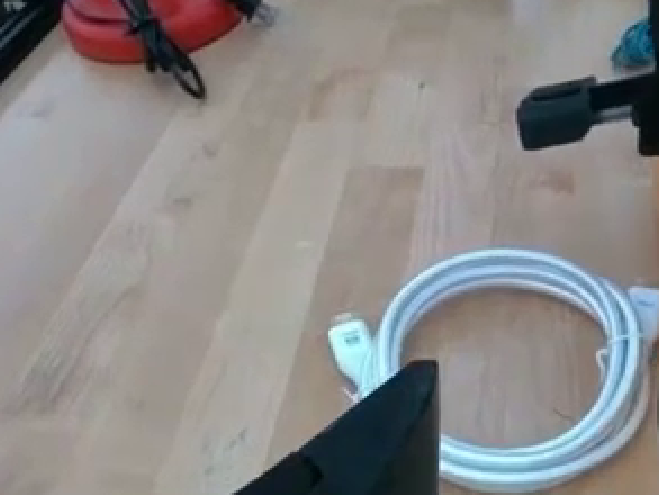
Q: I'm trying to figure out if the spot at [10, 466] or the spot at [246, 124] is closer to the camera. Which?
A: Between the spot at [246, 124] and the spot at [10, 466], the nearer to the camera turns out to be the spot at [10, 466].
Q: What's the z-distance of the spot at [145, 190] from the camera (mm)?
A: The spot at [145, 190] is at a depth of 500 millimeters.
Q: Tell which is farther away: the spot at [439, 138] or the spot at [111, 451].
A: Between the spot at [439, 138] and the spot at [111, 451], the one lying at greater depth is the spot at [439, 138].
Q: What is the distance between the camera and the spot at [448, 172] (mm)?
A: The distance from the camera to the spot at [448, 172] is 457 millimeters.
Q: Find the distance between the spot at [585, 273] and the camera. Use mm.
A: The spot at [585, 273] has a depth from the camera of 349 millimeters.
